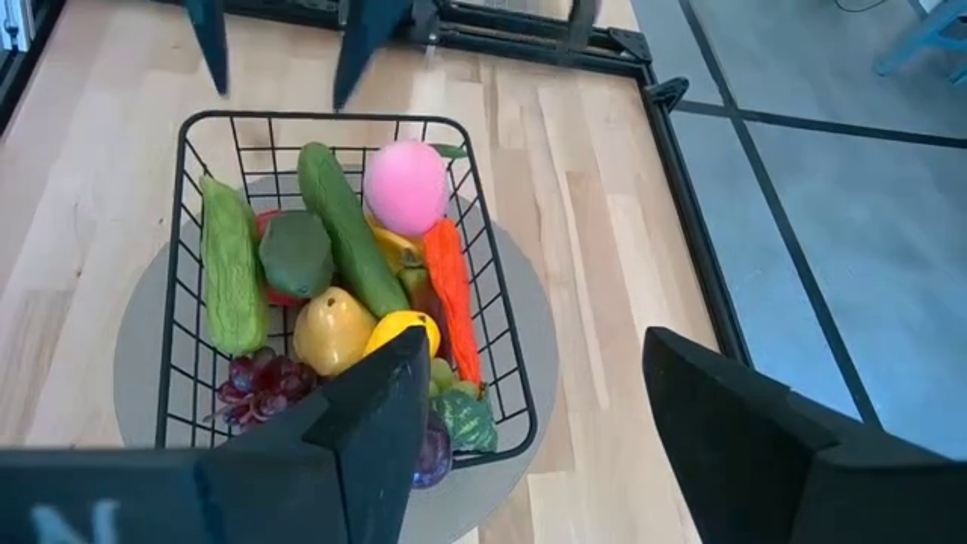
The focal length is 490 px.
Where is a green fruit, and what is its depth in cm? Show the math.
Pixel: (236, 307)
Edges: (226, 186), (240, 355)
Apparent size = sqrt((240 - 226)**2 + (355 - 186)**2) = 170 px
Actual size ~ 12.5 cm
Depth = focal length * actual size / apparent size = 490 * 12.5 / 170 = 36.0 cm
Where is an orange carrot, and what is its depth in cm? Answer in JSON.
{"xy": [441, 239], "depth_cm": 40.3}
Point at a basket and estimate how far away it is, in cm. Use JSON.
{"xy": [348, 133], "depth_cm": 55.2}
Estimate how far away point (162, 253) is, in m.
0.436
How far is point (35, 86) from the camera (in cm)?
48.4
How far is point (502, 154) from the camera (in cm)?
59.5
